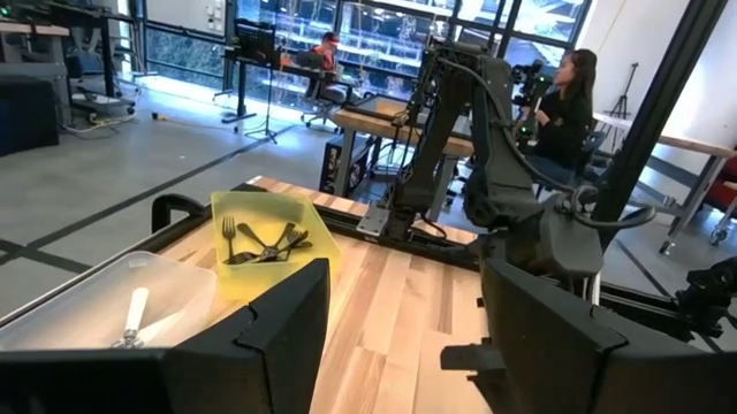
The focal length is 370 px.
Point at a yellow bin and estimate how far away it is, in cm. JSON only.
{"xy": [265, 211], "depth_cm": 76.1}
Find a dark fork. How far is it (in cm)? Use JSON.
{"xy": [228, 222], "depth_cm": 70.5}
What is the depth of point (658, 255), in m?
3.188
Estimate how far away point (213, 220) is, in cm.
65.3
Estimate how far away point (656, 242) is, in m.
3.499
